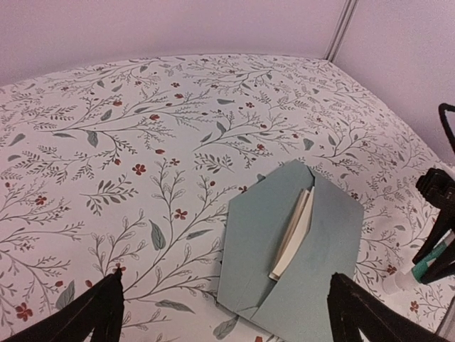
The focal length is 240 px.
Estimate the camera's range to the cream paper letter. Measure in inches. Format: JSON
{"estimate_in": 9.7}
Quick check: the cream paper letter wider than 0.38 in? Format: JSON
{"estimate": true}
